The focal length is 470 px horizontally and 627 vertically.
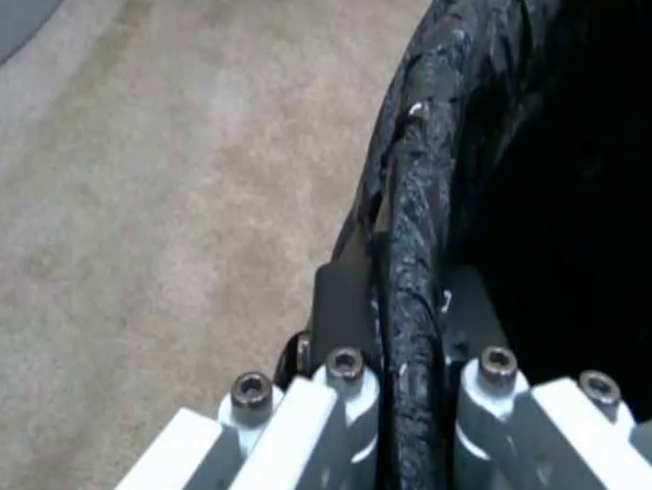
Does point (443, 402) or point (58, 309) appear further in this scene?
point (58, 309)

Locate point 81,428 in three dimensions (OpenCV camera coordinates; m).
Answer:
(-0.224, 0.126, 0.437)

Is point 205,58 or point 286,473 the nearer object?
point 286,473

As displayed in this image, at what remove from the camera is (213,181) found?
649 millimetres

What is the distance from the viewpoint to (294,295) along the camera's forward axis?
1.883ft

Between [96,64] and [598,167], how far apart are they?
0.73 metres

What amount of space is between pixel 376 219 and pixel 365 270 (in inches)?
0.46

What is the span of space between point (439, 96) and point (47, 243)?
539 mm

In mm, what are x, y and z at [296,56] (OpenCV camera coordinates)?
(-52, -261, 871)

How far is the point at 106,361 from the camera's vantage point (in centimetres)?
47.7

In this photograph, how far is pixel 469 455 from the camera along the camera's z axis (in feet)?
0.27

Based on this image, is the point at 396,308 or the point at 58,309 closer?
the point at 396,308

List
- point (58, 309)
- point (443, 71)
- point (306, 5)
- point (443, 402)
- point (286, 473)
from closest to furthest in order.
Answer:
point (286, 473) → point (443, 402) → point (443, 71) → point (58, 309) → point (306, 5)

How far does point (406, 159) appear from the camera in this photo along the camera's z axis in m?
0.11

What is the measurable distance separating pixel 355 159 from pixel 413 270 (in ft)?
2.15

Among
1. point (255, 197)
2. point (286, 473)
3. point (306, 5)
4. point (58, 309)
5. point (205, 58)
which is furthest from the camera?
point (306, 5)

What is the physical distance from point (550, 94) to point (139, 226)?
1.689 ft

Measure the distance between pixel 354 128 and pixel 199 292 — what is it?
365 mm

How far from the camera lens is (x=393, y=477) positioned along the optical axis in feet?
0.29

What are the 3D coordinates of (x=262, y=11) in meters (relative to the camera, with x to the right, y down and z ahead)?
(-0.122, -0.344, 0.931)

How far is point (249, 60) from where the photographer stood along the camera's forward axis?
0.83 meters

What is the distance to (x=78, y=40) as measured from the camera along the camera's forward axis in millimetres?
745

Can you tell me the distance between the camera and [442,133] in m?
0.11
